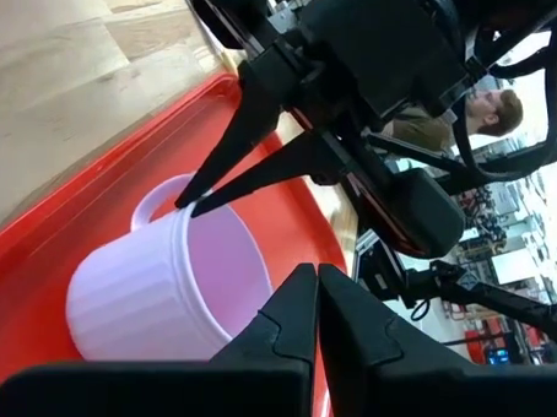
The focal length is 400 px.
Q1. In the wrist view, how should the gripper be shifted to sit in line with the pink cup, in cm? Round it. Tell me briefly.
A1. 6 centimeters left and 4 centimeters down.

